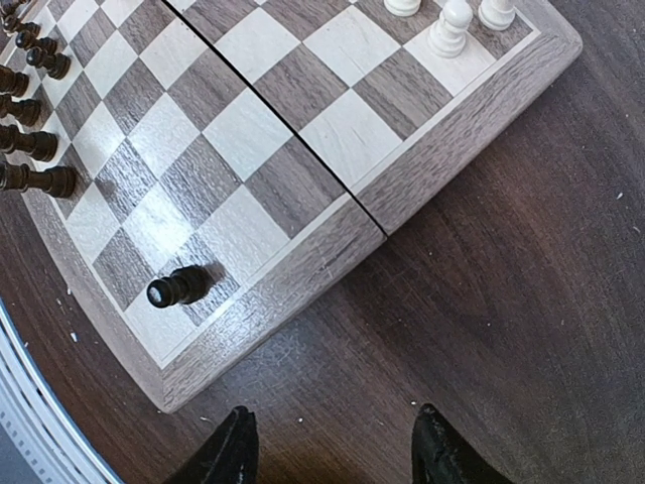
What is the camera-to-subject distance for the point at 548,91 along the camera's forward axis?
0.469ft

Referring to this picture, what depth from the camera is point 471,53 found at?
0.403 ft

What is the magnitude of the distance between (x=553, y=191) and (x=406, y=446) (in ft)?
0.51

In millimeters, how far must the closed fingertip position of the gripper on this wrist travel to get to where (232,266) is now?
75

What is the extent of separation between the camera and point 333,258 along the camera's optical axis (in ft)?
0.44

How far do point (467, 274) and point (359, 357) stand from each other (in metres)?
0.07

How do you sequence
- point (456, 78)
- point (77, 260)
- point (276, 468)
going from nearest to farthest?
1. point (456, 78)
2. point (77, 260)
3. point (276, 468)

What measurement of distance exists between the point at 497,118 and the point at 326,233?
86mm

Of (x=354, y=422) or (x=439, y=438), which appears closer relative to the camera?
(x=439, y=438)

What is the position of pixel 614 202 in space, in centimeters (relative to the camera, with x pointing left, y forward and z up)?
(-15.8, 14.2, 2.1)

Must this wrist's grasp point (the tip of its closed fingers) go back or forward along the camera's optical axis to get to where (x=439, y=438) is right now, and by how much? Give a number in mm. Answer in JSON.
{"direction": "back", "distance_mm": 22}

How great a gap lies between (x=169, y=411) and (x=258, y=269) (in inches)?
3.65

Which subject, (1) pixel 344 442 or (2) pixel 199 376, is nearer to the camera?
(2) pixel 199 376

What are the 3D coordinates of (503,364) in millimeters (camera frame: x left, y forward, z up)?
(-91, 154, -65)

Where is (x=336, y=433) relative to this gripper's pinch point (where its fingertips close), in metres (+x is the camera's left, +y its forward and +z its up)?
(-0.003, 0.072, -0.050)

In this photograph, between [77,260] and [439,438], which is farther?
[77,260]

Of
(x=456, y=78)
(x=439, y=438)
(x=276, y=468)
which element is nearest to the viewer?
(x=439, y=438)

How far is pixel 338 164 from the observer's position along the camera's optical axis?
0.429ft

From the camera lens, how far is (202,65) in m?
0.13

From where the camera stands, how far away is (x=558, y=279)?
0.15m

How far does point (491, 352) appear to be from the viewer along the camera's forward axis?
15.4 cm

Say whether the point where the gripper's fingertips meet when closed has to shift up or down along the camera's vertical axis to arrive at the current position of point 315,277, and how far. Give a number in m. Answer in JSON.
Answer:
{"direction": "up", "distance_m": 0.039}

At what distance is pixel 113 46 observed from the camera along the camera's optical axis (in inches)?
5.46

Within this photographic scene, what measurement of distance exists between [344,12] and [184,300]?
0.14 m

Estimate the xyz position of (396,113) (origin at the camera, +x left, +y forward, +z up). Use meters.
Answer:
(-0.027, 0.128, 0.050)

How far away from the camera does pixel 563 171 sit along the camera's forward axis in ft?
0.48

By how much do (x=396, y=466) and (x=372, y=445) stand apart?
0.02 m
